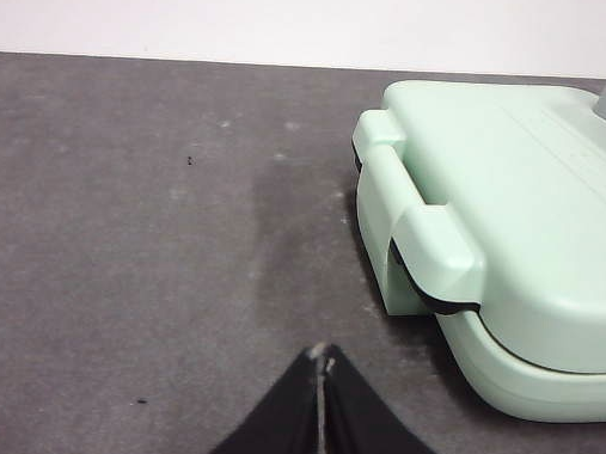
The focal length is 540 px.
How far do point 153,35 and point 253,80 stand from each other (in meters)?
0.134

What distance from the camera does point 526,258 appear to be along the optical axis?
0.211 m

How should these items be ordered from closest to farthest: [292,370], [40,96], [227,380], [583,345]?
[292,370]
[583,345]
[227,380]
[40,96]

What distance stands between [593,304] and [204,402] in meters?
0.166

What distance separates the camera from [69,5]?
0.620 m

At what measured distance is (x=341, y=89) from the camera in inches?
24.77

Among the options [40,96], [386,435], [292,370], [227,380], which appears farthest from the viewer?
[40,96]

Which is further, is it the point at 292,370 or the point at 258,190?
the point at 258,190

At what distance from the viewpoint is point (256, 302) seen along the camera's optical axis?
0.305 meters

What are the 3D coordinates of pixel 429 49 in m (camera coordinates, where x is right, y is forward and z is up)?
(0.162, 0.695, 0.228)

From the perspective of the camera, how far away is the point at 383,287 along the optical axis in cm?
29.1

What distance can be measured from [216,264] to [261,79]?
0.357 meters

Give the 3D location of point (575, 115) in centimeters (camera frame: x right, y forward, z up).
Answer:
(17.5, 34.7, 7.2)

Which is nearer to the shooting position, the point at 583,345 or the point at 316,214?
the point at 583,345

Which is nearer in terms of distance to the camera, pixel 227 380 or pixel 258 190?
pixel 227 380

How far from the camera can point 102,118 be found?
50.2 centimetres

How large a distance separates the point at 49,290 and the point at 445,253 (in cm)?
21.2

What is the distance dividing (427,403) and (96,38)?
1.883 feet

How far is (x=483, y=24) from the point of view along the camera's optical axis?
68.5cm

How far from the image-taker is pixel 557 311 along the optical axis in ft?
0.632

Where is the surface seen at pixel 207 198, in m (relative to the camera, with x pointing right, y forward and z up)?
(-0.069, 0.396, 0.020)

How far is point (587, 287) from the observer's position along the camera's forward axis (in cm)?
19.8

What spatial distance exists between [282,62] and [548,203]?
0.498 m
